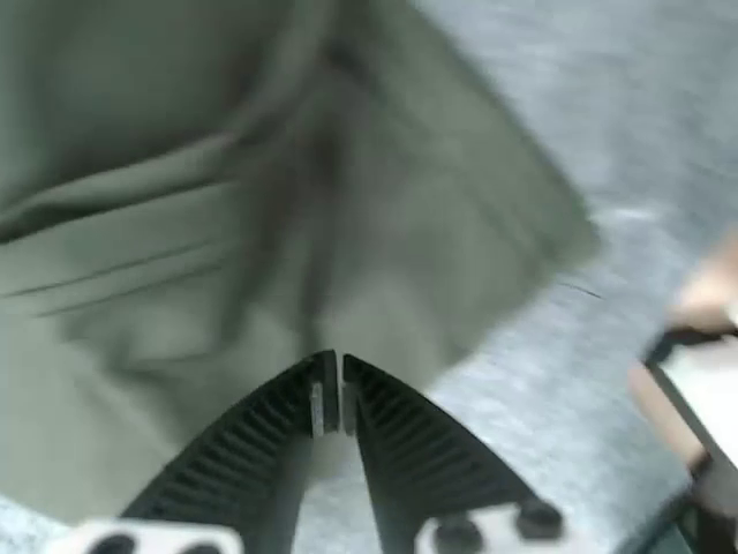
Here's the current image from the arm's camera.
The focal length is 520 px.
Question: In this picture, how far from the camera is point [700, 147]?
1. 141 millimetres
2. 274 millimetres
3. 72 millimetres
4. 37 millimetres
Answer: 1

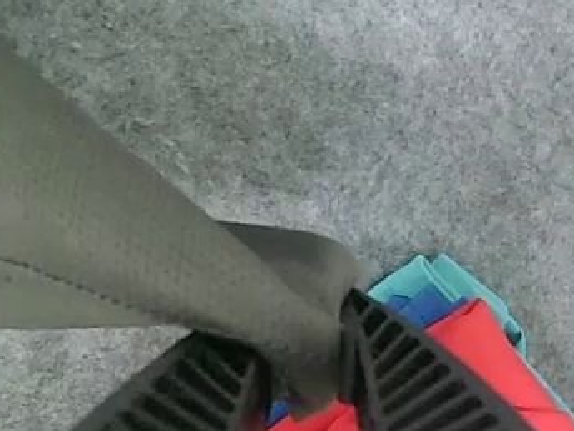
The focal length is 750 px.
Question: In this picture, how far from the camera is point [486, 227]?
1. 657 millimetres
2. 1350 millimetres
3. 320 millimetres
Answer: 3

